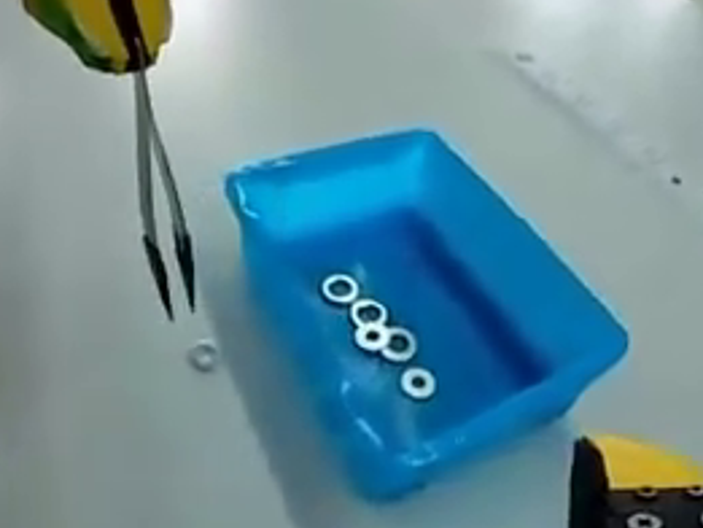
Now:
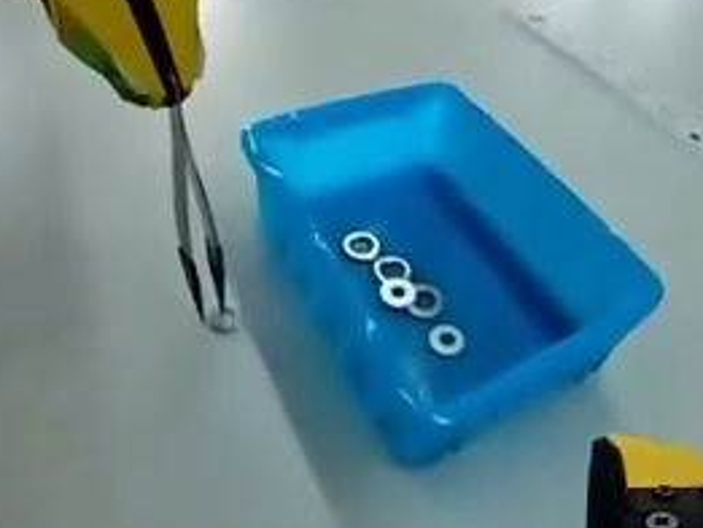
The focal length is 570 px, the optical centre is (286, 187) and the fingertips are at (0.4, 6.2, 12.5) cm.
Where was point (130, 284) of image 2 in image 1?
[114, 309]
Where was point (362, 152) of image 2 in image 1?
[344, 196]
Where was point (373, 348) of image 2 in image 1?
[346, 390]
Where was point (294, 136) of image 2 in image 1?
[278, 180]
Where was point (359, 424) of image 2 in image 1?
[331, 461]
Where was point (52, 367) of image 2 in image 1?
[40, 389]
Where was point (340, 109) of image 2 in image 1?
[325, 155]
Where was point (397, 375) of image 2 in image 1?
[369, 417]
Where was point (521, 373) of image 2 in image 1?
[490, 417]
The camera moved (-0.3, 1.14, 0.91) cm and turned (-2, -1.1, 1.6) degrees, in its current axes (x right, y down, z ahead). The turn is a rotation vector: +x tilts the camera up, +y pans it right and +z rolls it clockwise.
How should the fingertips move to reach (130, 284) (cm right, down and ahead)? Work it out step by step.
Match in image 1: (114, 309)
Lens distortion: too large to triangulate
Depth ≈ 26.2 cm
Right of the camera ≈ -7.4 cm
Down from the camera ≈ 4.6 cm
Offset = (right, down, depth) - fingertips = (-7.4, 4.6, 26.2) - (0.4, 6.2, 12.5) = (-7.8, -1.6, 13.7) cm
Between the fingers? no
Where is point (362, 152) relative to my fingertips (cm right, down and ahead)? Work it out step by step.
Match in image 1: (344, 196)
Lens distortion: small
Without the rotation = (344, 196) rotated by (2, 1.1, -1.6) degrees = (355, 174)
Parallax in y = 174 - 152 = 22 px
Pixels from centre = 174 - 187 = -13 px
Depth = (focal length × move down - pixels from centre × move ahead) / parallax = (570 × 1.14 - (-13) × 0.91) / 22 = (649.8 - (-11.83)) / 22 = 661.63 / 22 = 30.1 cm
Right of the camera = (x - centre x) × depth / focal length = (362 - 286) × 30.1 / 570 = 4.0 cm
Down from the camera = (y - centre y) × depth / focal length = (152 - 187) × 30.1 / 570 = -1.8 cm
Offset = (right, down, depth) - fingertips = (4.0, -1.8, 30.1) - (0.4, 6.2, 12.5) = (3.6, -8.0, 17.6) cm
Between the fingers? no
